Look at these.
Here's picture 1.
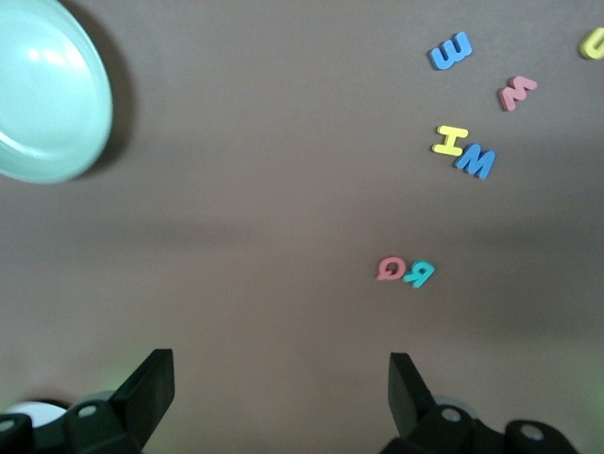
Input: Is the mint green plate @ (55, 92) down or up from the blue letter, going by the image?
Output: up
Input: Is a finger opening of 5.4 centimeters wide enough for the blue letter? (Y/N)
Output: Y.
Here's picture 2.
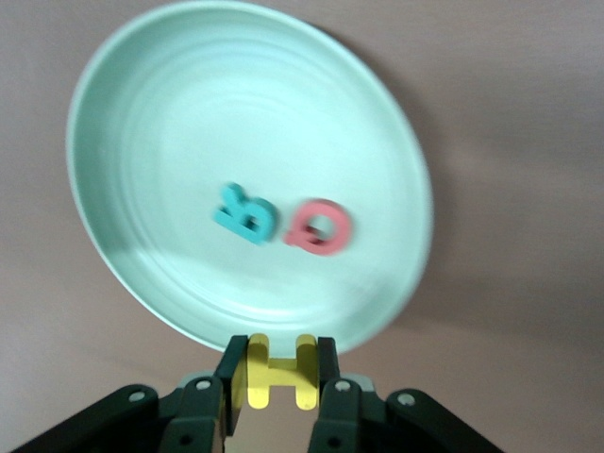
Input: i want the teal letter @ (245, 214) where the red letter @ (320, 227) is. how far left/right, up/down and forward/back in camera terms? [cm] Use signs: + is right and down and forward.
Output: 4.3, 0.7, -0.2
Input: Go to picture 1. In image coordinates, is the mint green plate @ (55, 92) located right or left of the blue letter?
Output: left
